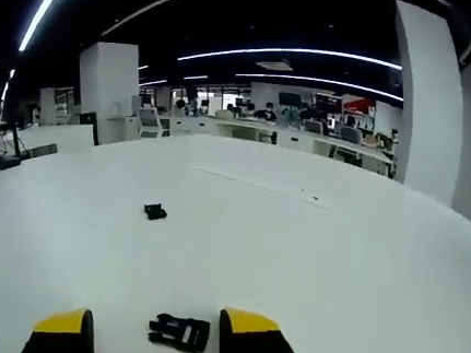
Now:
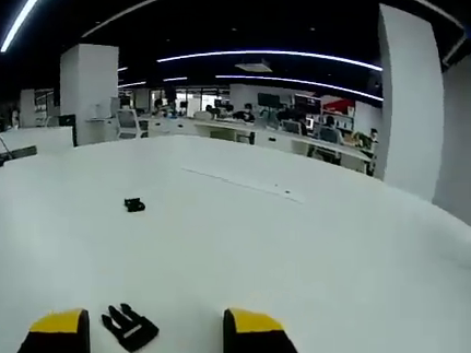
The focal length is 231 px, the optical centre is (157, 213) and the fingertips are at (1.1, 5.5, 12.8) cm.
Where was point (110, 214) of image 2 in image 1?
[127, 220]
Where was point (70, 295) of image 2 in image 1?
[79, 296]
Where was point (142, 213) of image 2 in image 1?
[162, 220]
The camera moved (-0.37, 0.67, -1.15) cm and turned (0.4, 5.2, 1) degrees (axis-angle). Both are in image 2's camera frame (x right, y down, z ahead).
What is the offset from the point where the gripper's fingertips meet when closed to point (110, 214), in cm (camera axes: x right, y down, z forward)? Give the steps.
Same point in image 1: (127, 220)
Lens distortion: small
With the camera's turn undone = (127, 220) rotated by (-0.4, -5.2, -1) degrees = (106, 222)
Parallax in y = 222 − 214 = 8 px, too small to triangulate
Depth ≈ 26.0 cm
Right of the camera = (x − centre x) × depth ÷ focal length = (110 − 157) × 26.0 ÷ 231 = -5.3 cm
Down from the camera = (y − centre y) × depth ÷ focal length = (214 − 213) × 26.0 ÷ 231 = 0.1 cm
From the fingertips = (right, down, depth) − fingertips = (-5.3, 0.1, 26.0) − (1.1, 5.5, 12.8) = (-6.4, -5.4, 13.2) cm
Between the fingers? no
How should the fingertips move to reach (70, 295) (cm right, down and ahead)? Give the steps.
Same point in image 1: (79, 296)
Lens distortion: noticeable, but triangulation still works here
With the camera's turn undone = (79, 296) rotated by (-0.4, -5.2, -1) degrees = (56, 302)
Parallax in x = 56 − 70 = -14 px
Pixels from centre = 56 − 157 = -101 px
Depth = (focal length × move right − pixels from centre × move ahead) ÷ parallax = (231 × (-0.37) − (-101) × (-1.15)) ÷ (-14) = (-85.47 − 116.15) ÷ (-14) = -201.62 ÷ (-14) = 14.4 cm
Right of the camera ≈ -6.0 cm
Down from the camera ≈ 5.7 cm
From the fingertips = (right, down, depth) − fingertips = (-6.0, 5.7, 14.4) − (1.1, 5.5, 12.8) = (-7.1, 0.2, 1.6) cm
Between the fingers? no
